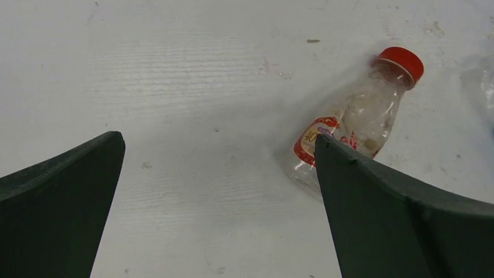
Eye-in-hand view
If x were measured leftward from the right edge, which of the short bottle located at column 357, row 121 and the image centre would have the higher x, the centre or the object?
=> the centre
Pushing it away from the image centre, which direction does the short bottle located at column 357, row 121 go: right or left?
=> right
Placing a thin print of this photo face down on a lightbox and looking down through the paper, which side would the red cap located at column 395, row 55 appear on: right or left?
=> left
